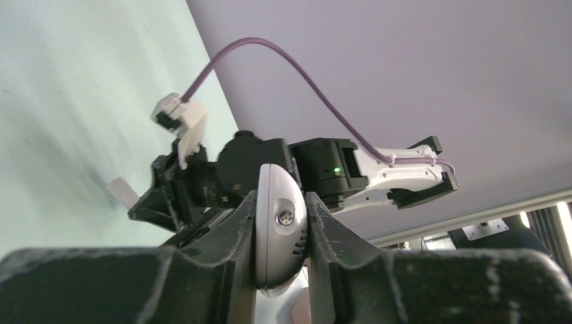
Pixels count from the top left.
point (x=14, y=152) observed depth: 30.2 centimetres
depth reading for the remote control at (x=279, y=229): 10.2 centimetres
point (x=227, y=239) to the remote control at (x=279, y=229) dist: 2.1 centimetres
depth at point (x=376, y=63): 76.2 centimetres
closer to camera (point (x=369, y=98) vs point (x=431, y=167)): point (x=431, y=167)
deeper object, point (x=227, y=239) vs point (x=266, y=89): point (x=266, y=89)
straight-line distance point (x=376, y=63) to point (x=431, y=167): 42.8 centimetres
